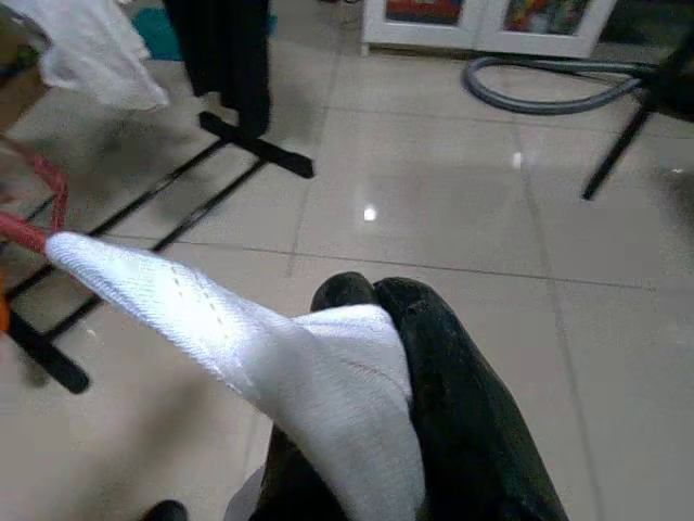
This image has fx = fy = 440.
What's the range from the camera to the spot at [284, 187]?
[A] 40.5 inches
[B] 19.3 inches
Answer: [A] 40.5 inches
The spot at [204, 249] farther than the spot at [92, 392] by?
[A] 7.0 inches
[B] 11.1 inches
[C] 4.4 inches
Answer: [A] 7.0 inches
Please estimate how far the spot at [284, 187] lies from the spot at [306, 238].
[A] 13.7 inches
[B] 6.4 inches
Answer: [B] 6.4 inches
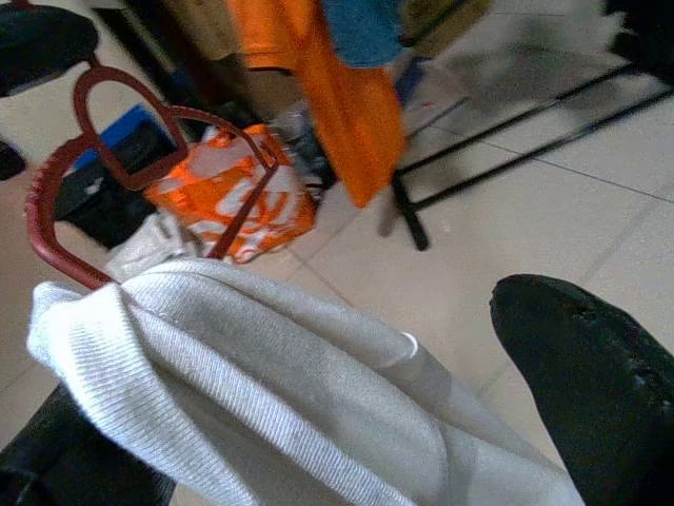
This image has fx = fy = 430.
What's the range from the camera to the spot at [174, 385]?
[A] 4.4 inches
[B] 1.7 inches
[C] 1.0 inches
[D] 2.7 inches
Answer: [D] 2.7 inches
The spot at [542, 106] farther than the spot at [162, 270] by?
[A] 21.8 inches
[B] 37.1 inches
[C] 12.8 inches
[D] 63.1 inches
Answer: [B] 37.1 inches
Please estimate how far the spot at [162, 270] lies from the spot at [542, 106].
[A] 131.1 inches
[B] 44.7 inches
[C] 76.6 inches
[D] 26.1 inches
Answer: [B] 44.7 inches
